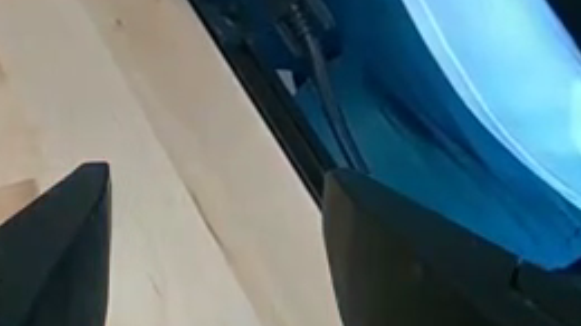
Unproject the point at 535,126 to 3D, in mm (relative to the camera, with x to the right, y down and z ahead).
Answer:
(175, -29, 570)

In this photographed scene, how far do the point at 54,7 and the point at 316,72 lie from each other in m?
0.104

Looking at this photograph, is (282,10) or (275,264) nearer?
(275,264)

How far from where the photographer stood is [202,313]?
0.757 feet

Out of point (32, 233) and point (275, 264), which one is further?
point (275, 264)

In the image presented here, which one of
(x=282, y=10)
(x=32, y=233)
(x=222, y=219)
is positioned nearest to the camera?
(x=32, y=233)

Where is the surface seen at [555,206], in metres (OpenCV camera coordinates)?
(0.191, 0.030, 0.586)

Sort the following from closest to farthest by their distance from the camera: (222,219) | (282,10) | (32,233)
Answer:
(32,233), (222,219), (282,10)

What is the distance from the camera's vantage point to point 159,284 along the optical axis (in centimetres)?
22.7

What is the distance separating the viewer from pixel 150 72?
0.878 ft

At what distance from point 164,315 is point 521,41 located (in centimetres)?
41.9

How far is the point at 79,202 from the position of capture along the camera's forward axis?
3.48 inches

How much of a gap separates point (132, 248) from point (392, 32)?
1.383ft

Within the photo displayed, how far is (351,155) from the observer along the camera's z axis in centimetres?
29.9

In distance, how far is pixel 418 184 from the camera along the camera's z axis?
0.608 meters

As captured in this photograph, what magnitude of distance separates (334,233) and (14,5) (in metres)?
0.184

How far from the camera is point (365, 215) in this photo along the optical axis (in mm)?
95

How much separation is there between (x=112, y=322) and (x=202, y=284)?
0.035 m

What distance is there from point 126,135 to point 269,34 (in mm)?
80

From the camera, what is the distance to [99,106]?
246mm

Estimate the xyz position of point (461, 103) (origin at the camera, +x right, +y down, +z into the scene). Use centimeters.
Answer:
(12.7, -4.7, 58.6)

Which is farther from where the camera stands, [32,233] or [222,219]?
[222,219]

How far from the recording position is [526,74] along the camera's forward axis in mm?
565
